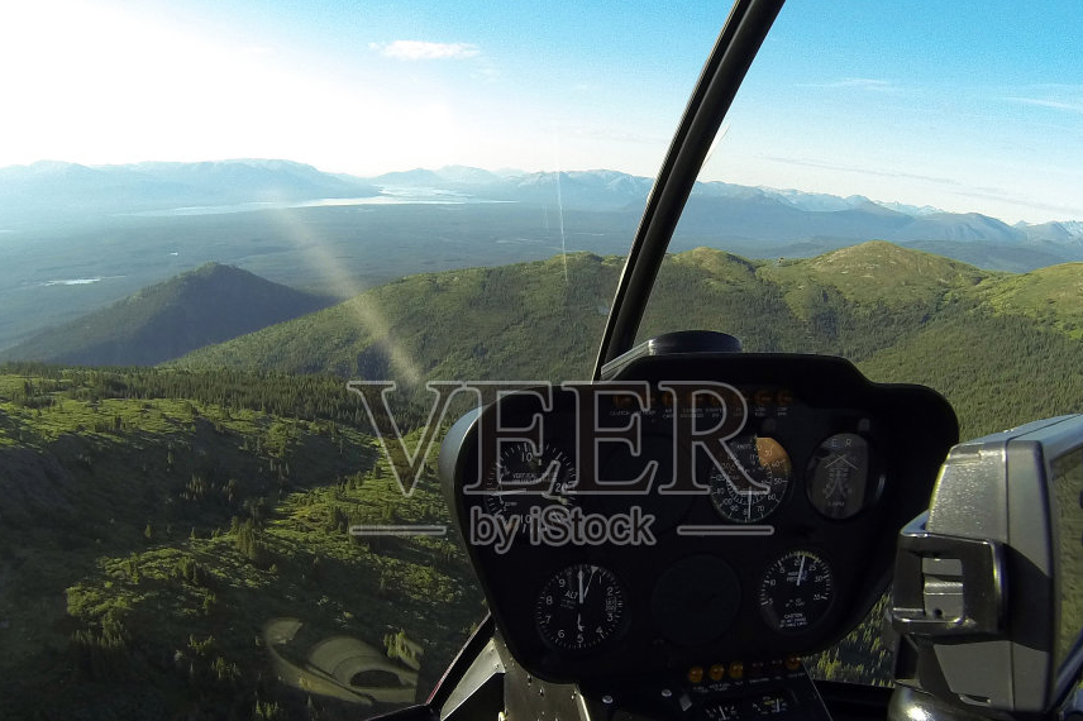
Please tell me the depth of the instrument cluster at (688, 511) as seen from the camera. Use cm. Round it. Roughly 111 centimeters
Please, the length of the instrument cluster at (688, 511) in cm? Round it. Roughly 45 centimeters
